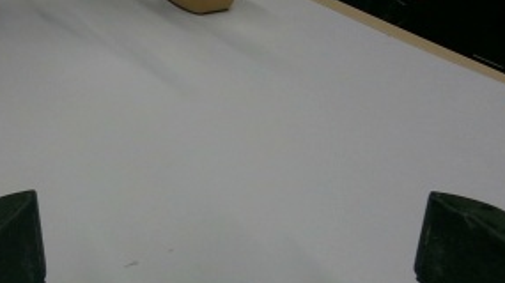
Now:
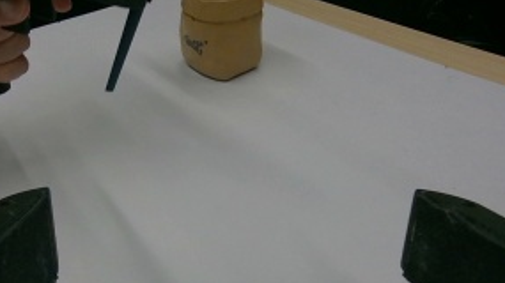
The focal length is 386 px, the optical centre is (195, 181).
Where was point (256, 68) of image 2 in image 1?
[227, 9]
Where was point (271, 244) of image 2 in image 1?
[226, 123]
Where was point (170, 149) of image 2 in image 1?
[144, 52]
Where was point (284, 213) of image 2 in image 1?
[240, 105]
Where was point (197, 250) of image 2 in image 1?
[161, 119]
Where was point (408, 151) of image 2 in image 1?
[349, 82]
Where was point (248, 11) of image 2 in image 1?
out of view
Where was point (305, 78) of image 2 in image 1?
[270, 24]
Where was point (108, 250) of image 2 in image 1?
[79, 110]
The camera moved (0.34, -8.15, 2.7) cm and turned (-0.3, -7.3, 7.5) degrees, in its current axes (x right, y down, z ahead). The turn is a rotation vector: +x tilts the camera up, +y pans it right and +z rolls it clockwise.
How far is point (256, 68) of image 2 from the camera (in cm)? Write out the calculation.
Match in image 1: (227, 9)
Lens distortion: small
Corrected for the turn = (227, 9) rotated by (0.3, 7.3, -7.5) degrees = (254, -2)
Shift in y = -2 - 68 = -70 px
Pixels from centre = -2 - 181 = -183 px
Depth = (focal length · move down - pixels from centre · move ahead) / shift = (386 · (-8.15) - (-183) · 2.7) / (-70) = (-3145.9 - (-494.1)) / (-70) = -2651.8 / (-70) = 37.9 cm
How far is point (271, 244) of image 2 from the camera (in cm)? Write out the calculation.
Match in image 1: (226, 123)
Lens distortion: small
Corrected for the turn = (226, 123) rotated by (0.3, 7.3, -7.5) degrees = (268, 113)
Shift in y = 113 - 244 = -131 px
Pixels from centre = 113 - 181 = -68 px
Depth = (focal length · move down - pixels from centre · move ahead) / shift = (386 · (-8.15) - (-68) · 2.7) / (-131) = (-3145.9 - (-183.6)) / (-131) = -2962.3 / (-131) = 22.6 cm
